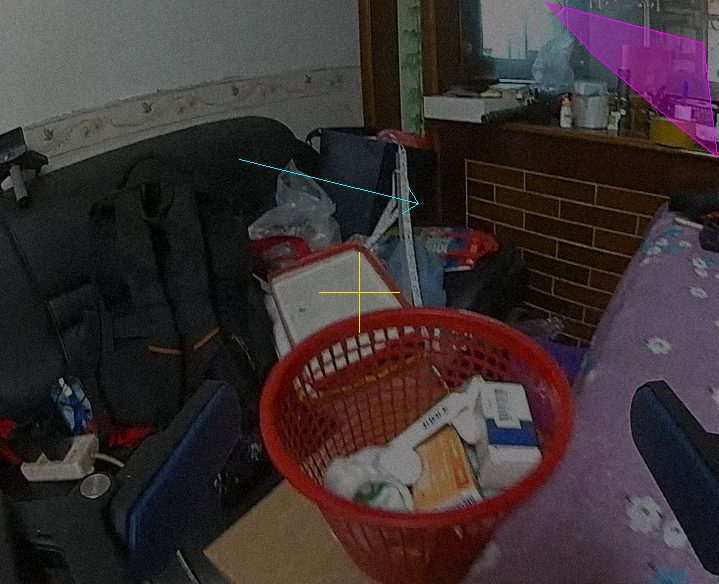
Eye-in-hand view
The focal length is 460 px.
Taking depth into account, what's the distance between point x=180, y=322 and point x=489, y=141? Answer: roughly 85.0 centimetres
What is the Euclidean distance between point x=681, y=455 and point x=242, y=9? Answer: The distance is about 151.3 centimetres.
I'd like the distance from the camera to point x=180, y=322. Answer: Point x=180, y=322 sits about 75.6 centimetres away.
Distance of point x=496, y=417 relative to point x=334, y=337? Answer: About 13.9 centimetres, straight-line.
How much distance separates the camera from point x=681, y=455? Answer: It's about 7.1 centimetres away.
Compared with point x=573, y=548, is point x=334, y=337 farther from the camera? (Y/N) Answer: Y
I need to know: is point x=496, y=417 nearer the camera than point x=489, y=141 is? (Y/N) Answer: Y
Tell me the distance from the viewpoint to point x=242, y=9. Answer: 120.7 centimetres, roughly.
